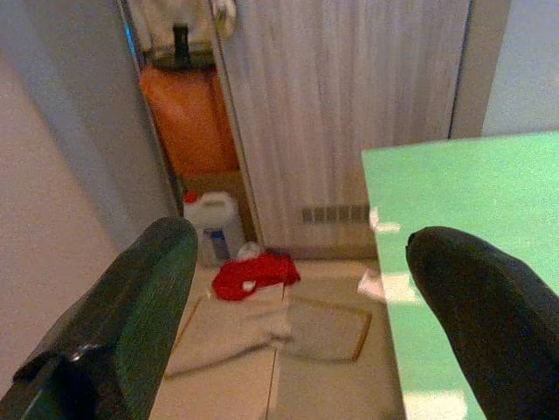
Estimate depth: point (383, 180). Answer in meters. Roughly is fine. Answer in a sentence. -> The depth of point (383, 180) is 0.61 m.
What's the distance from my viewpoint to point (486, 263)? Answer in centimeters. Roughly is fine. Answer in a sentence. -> The range from the camera to point (486, 263) is 7 cm.
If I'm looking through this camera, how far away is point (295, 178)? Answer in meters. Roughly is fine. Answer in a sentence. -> Relative to the camera, point (295, 178) sits at a depth of 0.98 m.
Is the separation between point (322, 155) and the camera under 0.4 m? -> no
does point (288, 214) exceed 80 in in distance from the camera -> no
